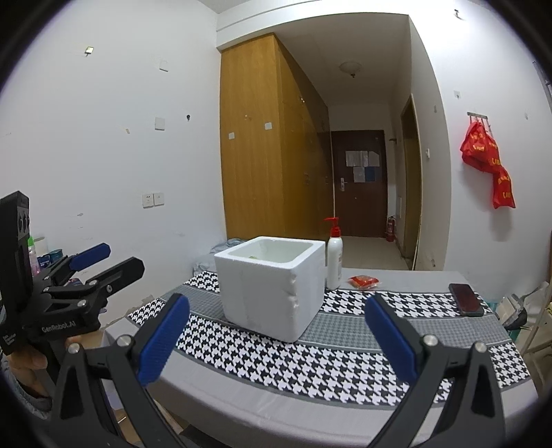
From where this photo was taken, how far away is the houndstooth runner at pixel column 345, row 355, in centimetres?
roughly 31.8 centimetres

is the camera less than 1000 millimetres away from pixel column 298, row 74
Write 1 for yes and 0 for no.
0

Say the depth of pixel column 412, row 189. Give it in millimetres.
roughly 2363 millimetres

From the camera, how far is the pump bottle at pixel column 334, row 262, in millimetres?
roughly 545 millimetres

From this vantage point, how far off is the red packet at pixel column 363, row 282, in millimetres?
roughly 546 millimetres

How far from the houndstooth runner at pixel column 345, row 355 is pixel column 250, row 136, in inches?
roughly 67.1 inches

